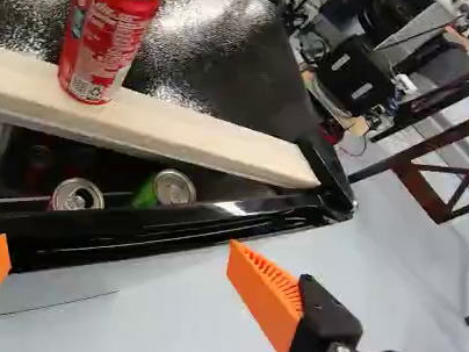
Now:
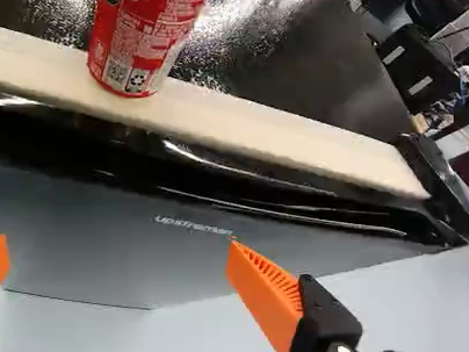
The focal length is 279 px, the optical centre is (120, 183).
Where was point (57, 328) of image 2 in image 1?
[30, 310]
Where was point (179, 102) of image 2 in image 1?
[128, 108]
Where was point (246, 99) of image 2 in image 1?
[184, 106]
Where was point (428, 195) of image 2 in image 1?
[319, 183]
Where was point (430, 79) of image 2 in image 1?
[370, 85]
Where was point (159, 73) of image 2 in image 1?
[111, 87]
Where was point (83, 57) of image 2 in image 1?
[54, 70]
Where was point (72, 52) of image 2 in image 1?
[47, 67]
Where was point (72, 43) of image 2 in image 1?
[46, 58]
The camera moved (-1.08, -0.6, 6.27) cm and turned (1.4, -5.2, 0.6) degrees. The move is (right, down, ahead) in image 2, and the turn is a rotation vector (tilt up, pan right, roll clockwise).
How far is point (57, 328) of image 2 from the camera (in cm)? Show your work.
Same point in image 1: (30, 310)
Lens distortion: small
With the camera's turn undone = (30, 310) rotated by (-1.4, 5.2, -0.6) degrees = (58, 316)
Parallax in y = 316 - 328 = -12 px
Pixels from centre = 316 - 183 = 133 px
Depth = (focal length * move down - pixels from centre * move ahead) / parallax = (279 * (-0.6) - 133 * 6.27) / (-12) = (-167.4 - 833.91) / (-12) = -1001.31 / (-12) = 83.4 cm
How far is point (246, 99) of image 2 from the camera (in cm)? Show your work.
Same point in image 1: (184, 106)
Lens distortion: small
With the camera's turn undone = (184, 106) rotated by (-1.4, 5.2, -0.6) degrees = (210, 111)
Parallax in x = 210 - 246 = -36 px
Pixels from centre = 210 - 120 = 90 px
Depth = (focal length * move right - pixels from centre * move ahead) / parallax = (279 * (-1.08) - 90 * 6.27) / (-36) = (-301.32 - 564.3) / (-36) = -865.62 / (-36) = 24.0 cm
